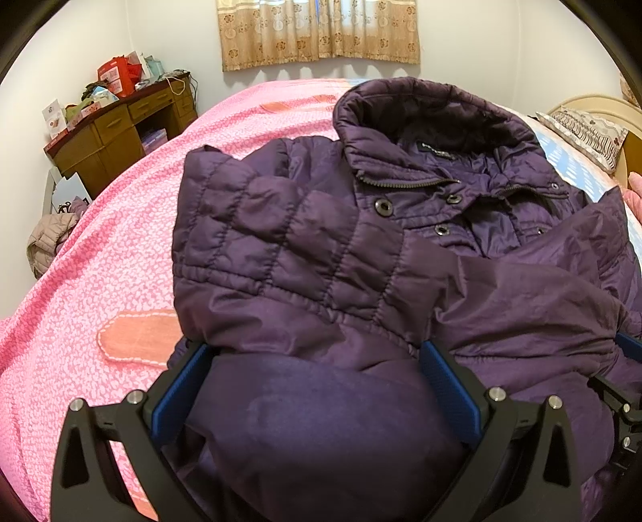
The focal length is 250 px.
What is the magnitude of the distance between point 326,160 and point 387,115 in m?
0.090

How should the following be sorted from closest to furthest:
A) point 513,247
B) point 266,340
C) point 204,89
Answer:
1. point 266,340
2. point 513,247
3. point 204,89

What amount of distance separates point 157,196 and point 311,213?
20.2 cm

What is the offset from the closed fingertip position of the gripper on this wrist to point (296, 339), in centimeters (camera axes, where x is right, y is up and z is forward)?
(-0.6, 1.0, -4.0)

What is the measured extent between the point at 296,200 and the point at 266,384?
74 mm

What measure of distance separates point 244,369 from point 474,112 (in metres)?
0.325

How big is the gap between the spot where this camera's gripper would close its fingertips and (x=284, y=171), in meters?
0.136

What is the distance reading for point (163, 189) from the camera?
0.216 m

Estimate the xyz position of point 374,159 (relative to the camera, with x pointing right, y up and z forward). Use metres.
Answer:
(0.048, 0.089, 0.173)

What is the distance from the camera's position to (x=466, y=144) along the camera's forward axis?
0.230m

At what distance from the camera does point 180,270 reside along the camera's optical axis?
3.98 inches

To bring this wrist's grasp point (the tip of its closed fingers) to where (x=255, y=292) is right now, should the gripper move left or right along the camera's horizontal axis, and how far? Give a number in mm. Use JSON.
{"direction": "left", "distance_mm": 23}

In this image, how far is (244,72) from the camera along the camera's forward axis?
128.2 centimetres

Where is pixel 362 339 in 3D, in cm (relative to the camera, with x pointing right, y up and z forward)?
(2.1, -2.7, 10.0)

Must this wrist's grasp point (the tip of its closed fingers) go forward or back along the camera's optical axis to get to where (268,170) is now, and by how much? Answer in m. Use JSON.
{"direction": "forward", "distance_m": 0.056}

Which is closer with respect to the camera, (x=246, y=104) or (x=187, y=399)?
(x=187, y=399)

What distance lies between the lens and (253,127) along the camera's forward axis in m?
0.322

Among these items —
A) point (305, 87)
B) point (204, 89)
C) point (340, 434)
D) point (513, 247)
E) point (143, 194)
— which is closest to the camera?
point (340, 434)

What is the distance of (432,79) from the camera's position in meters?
1.210

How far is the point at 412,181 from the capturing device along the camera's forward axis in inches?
6.76

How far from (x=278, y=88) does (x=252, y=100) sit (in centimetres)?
19.8

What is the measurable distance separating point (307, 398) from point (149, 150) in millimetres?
1654

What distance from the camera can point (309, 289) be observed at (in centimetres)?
10.1

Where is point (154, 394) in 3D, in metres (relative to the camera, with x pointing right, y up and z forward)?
(-0.054, -0.041, 0.063)

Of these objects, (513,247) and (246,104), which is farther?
(246,104)

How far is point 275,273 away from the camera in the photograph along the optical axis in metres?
0.099

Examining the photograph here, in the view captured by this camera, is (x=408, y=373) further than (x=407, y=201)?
No
